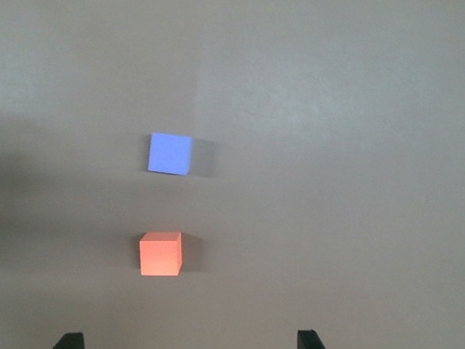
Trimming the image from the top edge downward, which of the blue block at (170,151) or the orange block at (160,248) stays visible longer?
the orange block
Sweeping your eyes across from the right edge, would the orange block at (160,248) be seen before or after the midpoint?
after
